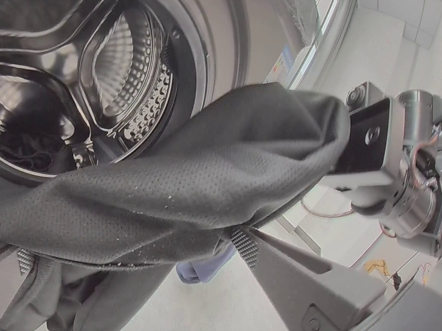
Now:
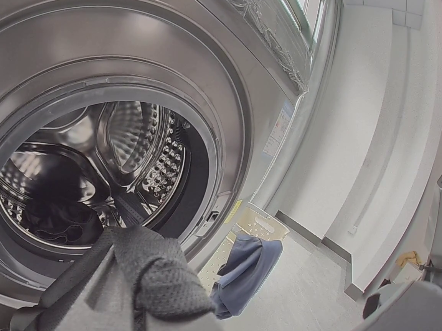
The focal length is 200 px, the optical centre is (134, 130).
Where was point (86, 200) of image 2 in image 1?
[65, 139]
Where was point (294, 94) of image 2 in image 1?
[295, 43]
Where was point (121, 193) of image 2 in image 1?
[101, 135]
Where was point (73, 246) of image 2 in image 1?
[38, 173]
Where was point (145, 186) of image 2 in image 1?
[127, 132]
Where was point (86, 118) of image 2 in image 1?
[73, 46]
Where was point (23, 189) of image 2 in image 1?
[0, 121]
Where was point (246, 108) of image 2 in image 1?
[244, 34]
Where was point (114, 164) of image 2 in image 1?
[97, 102]
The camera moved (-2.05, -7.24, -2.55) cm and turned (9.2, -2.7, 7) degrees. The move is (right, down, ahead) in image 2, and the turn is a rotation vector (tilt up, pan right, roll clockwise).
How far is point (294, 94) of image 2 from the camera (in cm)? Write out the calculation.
In image 1: (295, 43)
Lens distortion: too large to triangulate
Depth by eye: about 30.1 cm
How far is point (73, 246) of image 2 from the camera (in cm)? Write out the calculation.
In image 1: (38, 173)
Lens distortion: too large to triangulate
Depth by eye: about 31.8 cm
